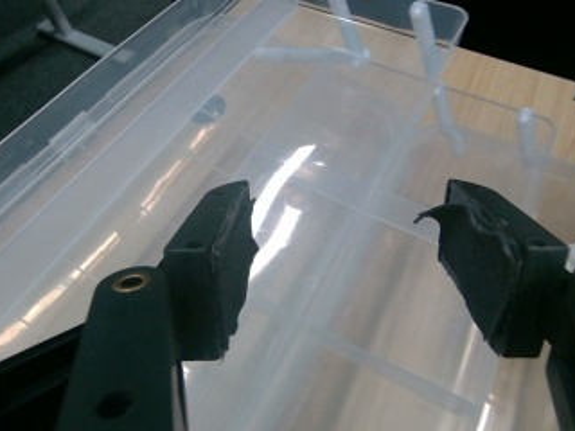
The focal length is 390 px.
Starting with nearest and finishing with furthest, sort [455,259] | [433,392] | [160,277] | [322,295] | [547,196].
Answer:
[160,277]
[455,259]
[433,392]
[322,295]
[547,196]

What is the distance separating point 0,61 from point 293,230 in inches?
70.58

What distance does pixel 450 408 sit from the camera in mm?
281

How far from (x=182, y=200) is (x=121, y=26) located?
5.409 ft

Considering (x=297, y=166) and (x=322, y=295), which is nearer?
(x=322, y=295)

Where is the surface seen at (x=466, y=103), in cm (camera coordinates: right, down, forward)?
(21.3, -13.4, 44.5)

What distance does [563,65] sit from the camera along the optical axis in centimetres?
59.4

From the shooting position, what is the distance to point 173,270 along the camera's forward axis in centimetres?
7.8

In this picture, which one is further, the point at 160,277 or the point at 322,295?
the point at 322,295

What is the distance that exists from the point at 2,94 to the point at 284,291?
165.7 centimetres

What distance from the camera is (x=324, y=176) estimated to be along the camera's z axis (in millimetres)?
403

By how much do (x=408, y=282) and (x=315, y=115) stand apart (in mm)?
222

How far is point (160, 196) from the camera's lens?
40.4cm

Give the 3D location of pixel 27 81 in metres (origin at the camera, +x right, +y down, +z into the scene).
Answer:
(-0.980, -0.508, 1.545)

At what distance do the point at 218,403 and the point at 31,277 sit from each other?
8.18 inches

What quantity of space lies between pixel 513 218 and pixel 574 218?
13.85 inches

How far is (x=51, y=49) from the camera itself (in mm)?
1644

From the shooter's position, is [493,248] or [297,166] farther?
[297,166]

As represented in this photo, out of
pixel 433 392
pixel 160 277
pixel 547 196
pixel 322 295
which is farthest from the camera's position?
pixel 547 196

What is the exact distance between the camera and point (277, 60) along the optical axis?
0.504 meters

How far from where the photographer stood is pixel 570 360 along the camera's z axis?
6.9 cm

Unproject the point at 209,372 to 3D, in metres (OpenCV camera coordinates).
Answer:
(-0.061, 0.123, 0.310)

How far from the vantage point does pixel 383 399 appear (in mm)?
288
